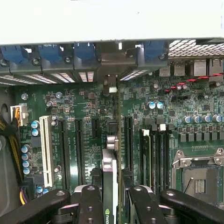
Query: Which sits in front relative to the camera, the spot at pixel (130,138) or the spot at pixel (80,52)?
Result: spot at pixel (80,52)
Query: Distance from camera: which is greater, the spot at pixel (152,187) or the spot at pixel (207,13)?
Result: spot at pixel (152,187)
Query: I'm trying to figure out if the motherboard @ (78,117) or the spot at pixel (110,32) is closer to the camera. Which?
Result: spot at pixel (110,32)
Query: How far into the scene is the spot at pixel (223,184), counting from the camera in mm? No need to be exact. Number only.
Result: 258
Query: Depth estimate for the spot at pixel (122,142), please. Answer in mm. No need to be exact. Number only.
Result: 237
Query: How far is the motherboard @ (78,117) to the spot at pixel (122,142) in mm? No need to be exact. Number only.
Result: 64
